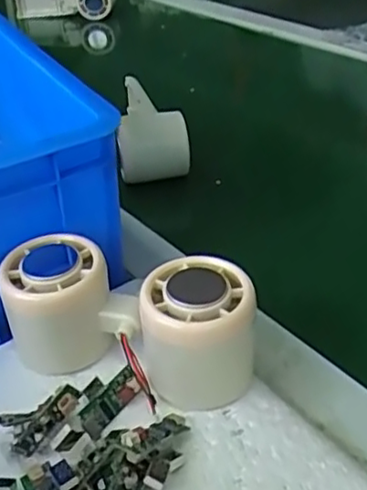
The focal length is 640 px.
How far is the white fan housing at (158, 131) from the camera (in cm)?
55.7
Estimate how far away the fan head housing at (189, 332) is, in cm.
32.1
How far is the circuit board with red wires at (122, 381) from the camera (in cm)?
31.6
